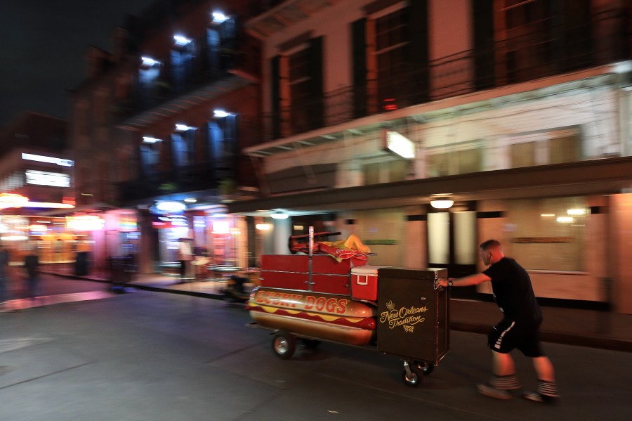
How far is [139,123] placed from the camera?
786 inches

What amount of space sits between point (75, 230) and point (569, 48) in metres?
29.1

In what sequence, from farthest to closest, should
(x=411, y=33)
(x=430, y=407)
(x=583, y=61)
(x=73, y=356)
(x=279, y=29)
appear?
(x=279, y=29) → (x=411, y=33) → (x=583, y=61) → (x=73, y=356) → (x=430, y=407)

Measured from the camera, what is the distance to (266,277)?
6.65m

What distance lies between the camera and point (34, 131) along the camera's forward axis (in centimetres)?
3581

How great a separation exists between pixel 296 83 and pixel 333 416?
483 inches

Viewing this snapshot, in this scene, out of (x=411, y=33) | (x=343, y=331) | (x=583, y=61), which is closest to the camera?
(x=343, y=331)

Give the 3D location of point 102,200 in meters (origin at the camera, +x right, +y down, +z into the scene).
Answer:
(-12.69, -0.58, 23.23)

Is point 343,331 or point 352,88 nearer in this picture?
point 343,331

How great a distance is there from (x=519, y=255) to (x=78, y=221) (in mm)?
22027

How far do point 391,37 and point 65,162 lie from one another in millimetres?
34064

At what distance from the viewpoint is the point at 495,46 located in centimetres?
957

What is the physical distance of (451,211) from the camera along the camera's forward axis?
10.6 meters

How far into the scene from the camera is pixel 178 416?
420 cm

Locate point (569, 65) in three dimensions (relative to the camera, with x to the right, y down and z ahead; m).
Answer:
(5.52, -3.16, 8.55)

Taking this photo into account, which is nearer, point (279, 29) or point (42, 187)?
point (279, 29)

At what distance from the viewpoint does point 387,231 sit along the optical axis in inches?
470

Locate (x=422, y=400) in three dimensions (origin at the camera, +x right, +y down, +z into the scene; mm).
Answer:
(1237, 2213, 4555)

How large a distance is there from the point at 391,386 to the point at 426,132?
7.66 meters

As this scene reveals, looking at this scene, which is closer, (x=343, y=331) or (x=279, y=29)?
(x=343, y=331)

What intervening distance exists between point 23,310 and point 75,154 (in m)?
18.4

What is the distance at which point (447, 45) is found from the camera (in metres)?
10.3

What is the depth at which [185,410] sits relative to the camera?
4.35 metres
